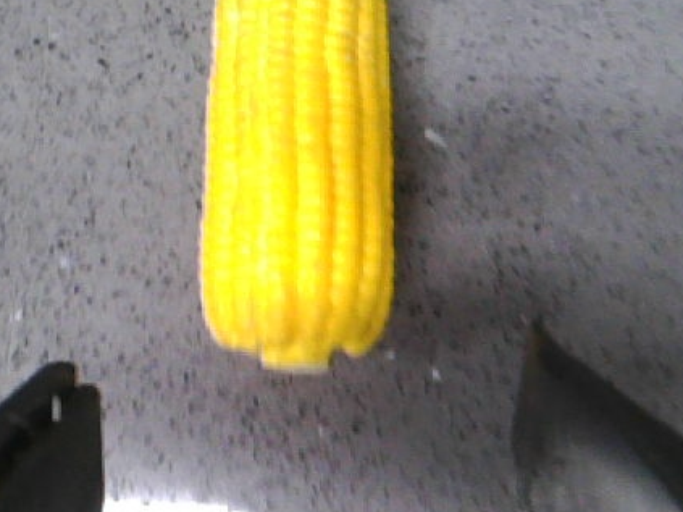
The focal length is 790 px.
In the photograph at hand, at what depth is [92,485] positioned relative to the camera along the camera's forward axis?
0.368 ft

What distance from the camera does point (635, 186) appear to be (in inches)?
9.66

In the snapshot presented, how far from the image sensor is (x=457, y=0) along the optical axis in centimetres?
25.1

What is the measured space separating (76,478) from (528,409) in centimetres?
6.2

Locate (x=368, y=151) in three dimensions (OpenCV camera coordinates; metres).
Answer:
(0.007, -0.027, 0.203)

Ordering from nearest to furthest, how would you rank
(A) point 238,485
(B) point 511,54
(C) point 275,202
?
(C) point 275,202 < (A) point 238,485 < (B) point 511,54

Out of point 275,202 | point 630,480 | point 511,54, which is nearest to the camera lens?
point 630,480

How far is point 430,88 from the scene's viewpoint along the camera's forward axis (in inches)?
9.71

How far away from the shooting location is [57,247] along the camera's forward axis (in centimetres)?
23.5

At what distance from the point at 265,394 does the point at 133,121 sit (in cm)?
9.2

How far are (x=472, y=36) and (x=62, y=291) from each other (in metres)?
0.148

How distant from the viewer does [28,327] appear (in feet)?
0.758

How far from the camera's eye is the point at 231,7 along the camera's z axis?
8.14 inches

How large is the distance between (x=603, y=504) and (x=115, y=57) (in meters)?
0.202

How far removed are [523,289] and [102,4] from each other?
0.158 m

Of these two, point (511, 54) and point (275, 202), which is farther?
point (511, 54)

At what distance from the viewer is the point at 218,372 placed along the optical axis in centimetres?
23.2

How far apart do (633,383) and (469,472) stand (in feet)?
0.176

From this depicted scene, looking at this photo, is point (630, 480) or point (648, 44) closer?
point (630, 480)

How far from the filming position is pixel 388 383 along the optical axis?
0.768 ft

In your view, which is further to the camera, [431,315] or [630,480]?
[431,315]

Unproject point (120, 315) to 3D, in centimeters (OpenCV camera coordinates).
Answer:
(-6.5, 1.8, 23.3)

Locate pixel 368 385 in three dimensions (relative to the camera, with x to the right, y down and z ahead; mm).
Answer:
(8, 37, 234)
